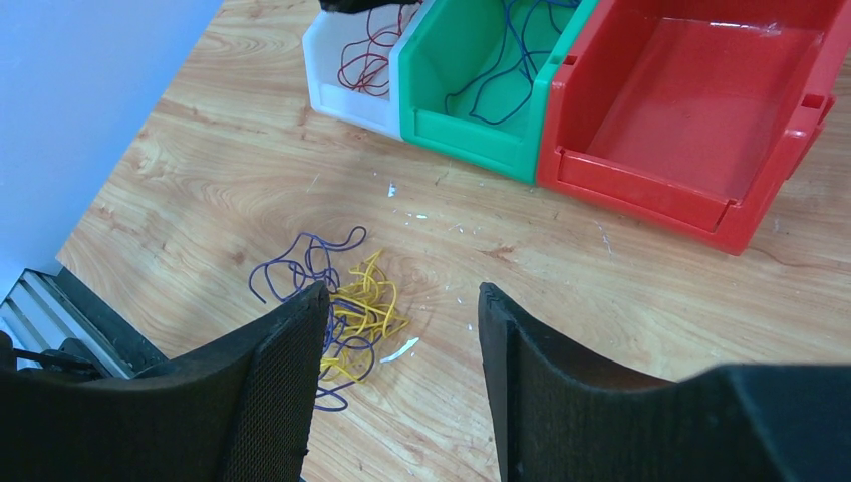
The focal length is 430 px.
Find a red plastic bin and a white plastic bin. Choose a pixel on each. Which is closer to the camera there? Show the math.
Red plastic bin: at (692, 100), depth: about 28.7 cm
White plastic bin: at (338, 29), depth: about 39.2 cm
Comparison: 28.7 < 39.2
Closer: red plastic bin
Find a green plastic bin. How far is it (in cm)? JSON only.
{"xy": [451, 52], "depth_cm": 34.2}
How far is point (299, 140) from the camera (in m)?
0.456
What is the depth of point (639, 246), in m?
0.269
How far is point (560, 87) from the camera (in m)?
0.245
